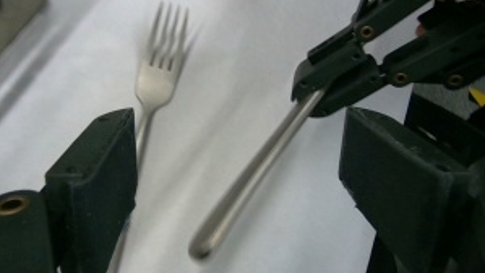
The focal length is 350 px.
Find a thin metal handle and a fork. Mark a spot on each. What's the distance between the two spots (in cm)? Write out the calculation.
Thin metal handle: pixel (304, 106), depth ≈ 17.5 cm
Fork: pixel (163, 54), depth ≈ 22.8 cm
Gap across the image ≈ 8.4 cm
Depth gap = 22.8 - 17.5 = 5.3 cm
Total distance = √(gap across the image² + depth gap²) = √(8.4² + 5.3²) = 9.9 cm
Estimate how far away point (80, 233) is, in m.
0.068
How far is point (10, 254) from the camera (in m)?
0.054
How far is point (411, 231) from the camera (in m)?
0.072
